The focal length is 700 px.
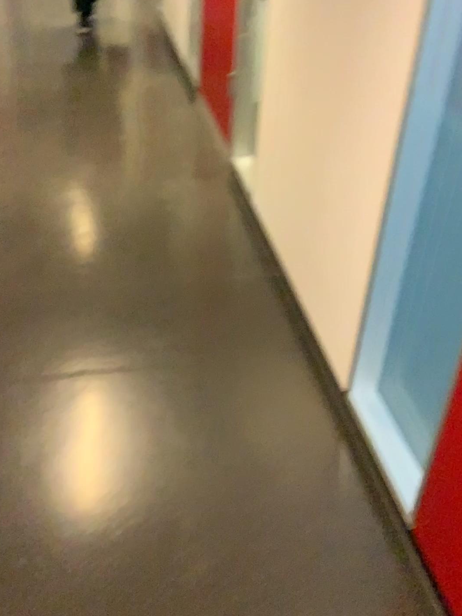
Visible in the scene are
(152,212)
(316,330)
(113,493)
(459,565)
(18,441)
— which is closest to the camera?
(459,565)

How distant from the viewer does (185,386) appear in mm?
2195

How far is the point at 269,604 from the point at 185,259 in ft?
4.90

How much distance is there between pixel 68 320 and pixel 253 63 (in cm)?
132

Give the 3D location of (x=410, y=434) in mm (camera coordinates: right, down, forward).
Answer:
(451, 319, 1767)

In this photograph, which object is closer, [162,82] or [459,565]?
[459,565]

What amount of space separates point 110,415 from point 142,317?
486 millimetres

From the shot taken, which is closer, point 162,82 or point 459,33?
point 459,33

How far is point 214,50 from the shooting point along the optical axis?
11.7 feet

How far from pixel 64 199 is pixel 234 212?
0.77 metres

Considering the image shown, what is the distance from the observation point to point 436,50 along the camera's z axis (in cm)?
147

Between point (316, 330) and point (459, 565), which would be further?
point (316, 330)

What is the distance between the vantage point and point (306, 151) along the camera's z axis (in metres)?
2.23

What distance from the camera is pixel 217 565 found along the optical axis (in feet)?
5.57

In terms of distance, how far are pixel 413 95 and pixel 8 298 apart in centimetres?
162

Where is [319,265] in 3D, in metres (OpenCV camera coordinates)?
(0.28, -0.13, 2.18)

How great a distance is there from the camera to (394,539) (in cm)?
177

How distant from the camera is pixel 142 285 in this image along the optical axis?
2635 mm

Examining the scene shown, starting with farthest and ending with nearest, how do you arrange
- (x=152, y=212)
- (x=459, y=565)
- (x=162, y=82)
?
(x=162, y=82) → (x=152, y=212) → (x=459, y=565)

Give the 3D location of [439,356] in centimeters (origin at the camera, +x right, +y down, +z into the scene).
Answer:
(49, 11, 164)

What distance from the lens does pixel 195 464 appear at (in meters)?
1.94

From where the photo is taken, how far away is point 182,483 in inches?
74.3

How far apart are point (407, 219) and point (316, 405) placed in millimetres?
702
